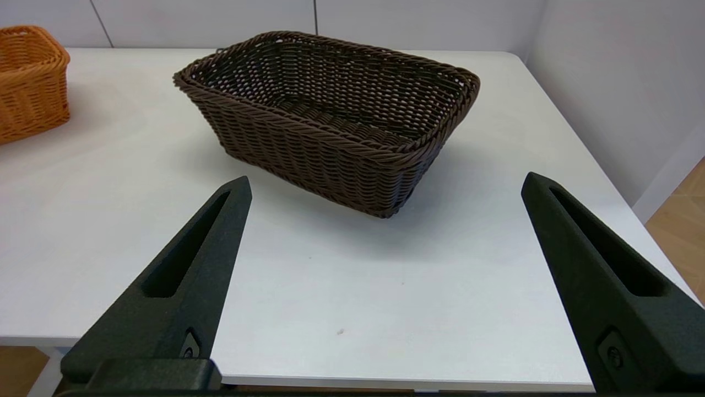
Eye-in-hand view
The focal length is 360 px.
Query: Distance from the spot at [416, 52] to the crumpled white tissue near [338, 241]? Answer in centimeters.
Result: no crumpled white tissue visible
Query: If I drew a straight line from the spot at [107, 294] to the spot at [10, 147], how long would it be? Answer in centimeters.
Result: 32.0
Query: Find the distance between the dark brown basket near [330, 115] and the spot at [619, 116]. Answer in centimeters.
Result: 35.8
